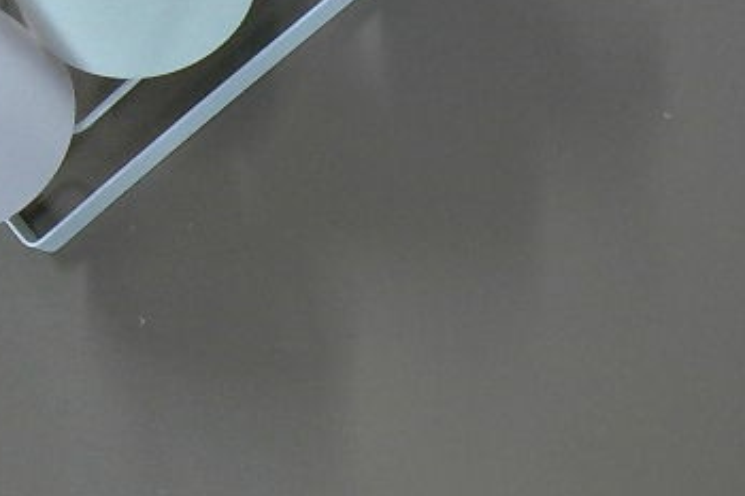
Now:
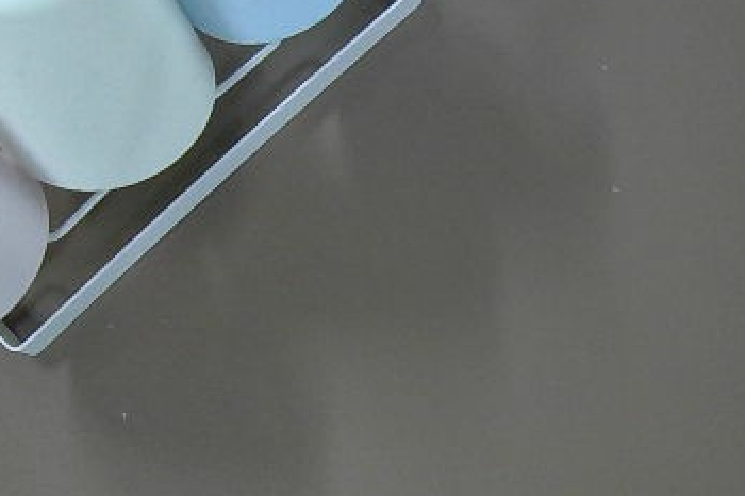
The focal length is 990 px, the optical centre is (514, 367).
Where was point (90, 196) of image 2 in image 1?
[120, 85]
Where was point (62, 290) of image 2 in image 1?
[83, 186]
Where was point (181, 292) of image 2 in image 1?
[207, 196]
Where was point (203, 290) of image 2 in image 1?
[229, 195]
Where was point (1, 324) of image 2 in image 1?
[17, 218]
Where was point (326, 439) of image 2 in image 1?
[351, 358]
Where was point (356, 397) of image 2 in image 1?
[384, 316]
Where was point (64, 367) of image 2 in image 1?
[82, 267]
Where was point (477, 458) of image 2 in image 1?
[506, 388]
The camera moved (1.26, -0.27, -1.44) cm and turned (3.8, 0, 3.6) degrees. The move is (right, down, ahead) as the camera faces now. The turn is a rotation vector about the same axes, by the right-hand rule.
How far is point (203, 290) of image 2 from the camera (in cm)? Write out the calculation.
Same point in image 1: (229, 195)
Lens distortion: small
With the camera's turn undone = (229, 195) rotated by (-3.8, 0, -3.6) degrees = (223, 280)
Disparity in x = 223 - 203 = 20 px
Pixels from centre = 223 - 514 = -291 px
Depth = (focal length · move right - pixels from centre · move ahead) / disparity = (990 · 1.26 - (-291) · (-1.44)) / 20 = (1247.4 - 419.04) / 20 = 828.36 / 20 = 41.4 cm
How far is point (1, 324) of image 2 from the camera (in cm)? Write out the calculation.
Same point in image 1: (17, 218)
Lens distortion: small
With the camera's turn undone = (17, 218) rotated by (-3.8, 0, -3.6) degrees = (14, 316)
Disparity in x = 14 - 1 = 13 px
Pixels from centre = 14 - 514 = -500 px
Depth = (focal length · move right - pixels from centre · move ahead) / disparity = (990 · 1.26 - (-500) · (-1.44)) / 13 = (1247.4 - 720) / 13 = 527.4 / 13 = 40.6 cm
